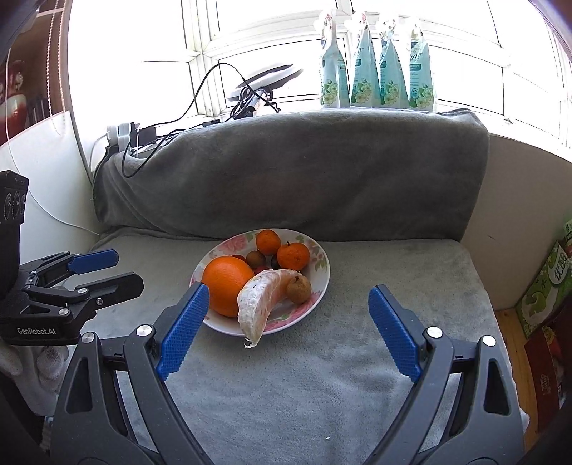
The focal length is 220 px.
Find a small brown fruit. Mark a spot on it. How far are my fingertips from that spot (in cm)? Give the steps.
Where the fingertips would meet: at (288, 286), depth: about 12.9 cm
Small brown fruit: at (299, 289), depth: about 21.8 cm
Forward = object depth - fingertip depth = 21.8 - 12.9 = 8.9 cm
Right of the fingertips: about 1.1 cm
Down from the fingertips: about 2.9 cm
Total distance = sqrt(forward^2 + right^2 + down^2) = sqrt(8.9^2 + 1.1^2 + 2.9^2) = 9.4 cm
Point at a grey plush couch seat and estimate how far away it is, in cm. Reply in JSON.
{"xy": [320, 390], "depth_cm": 15.7}
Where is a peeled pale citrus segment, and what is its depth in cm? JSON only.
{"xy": [259, 296], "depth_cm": 19.0}
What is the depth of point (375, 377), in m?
0.155
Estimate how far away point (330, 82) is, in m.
0.351
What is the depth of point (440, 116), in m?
0.207
